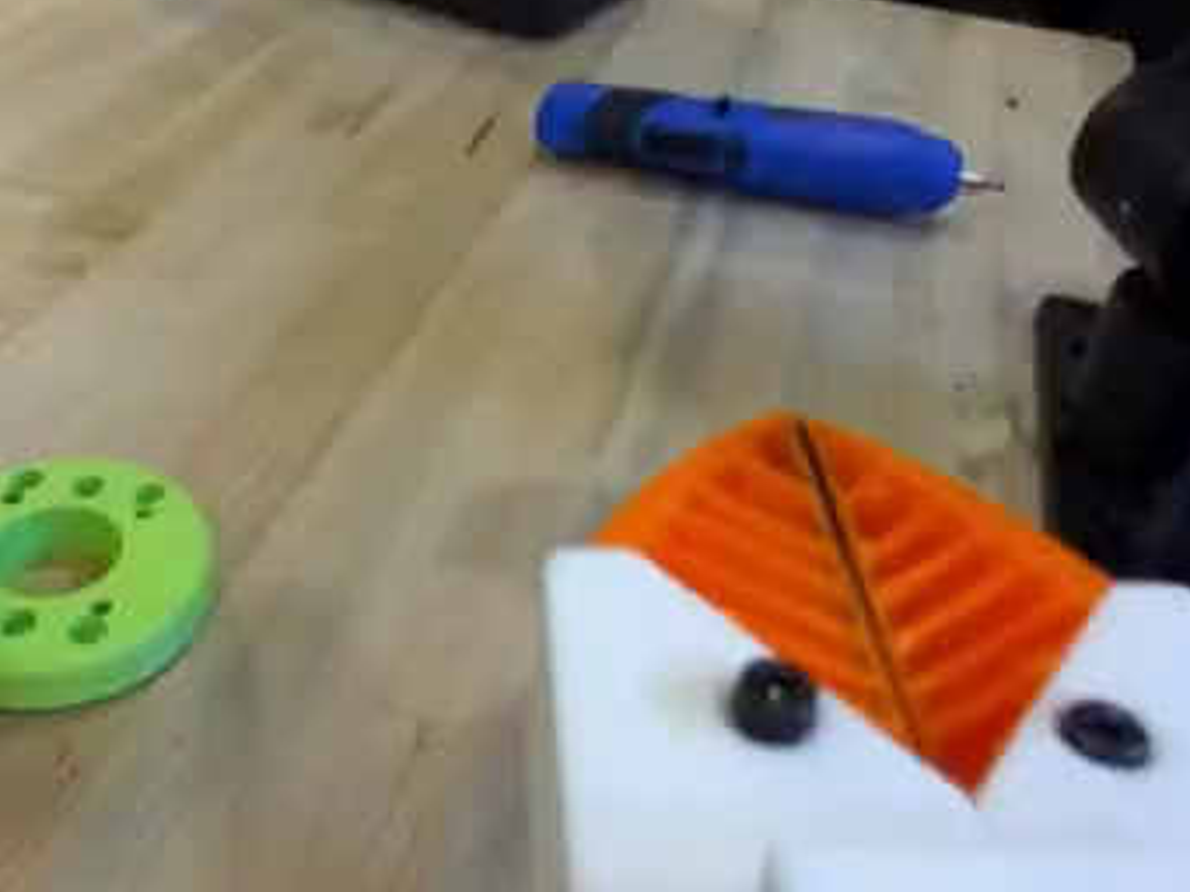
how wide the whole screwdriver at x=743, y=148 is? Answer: 4.5 cm.
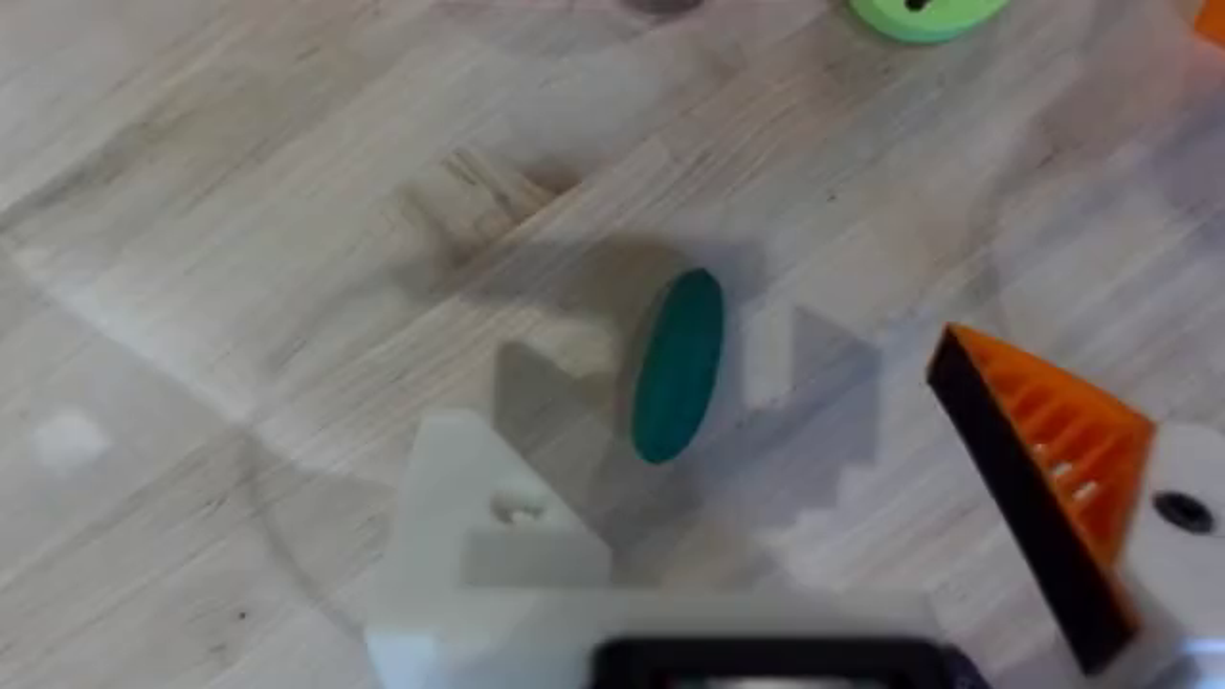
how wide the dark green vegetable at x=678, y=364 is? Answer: 3.8 cm.
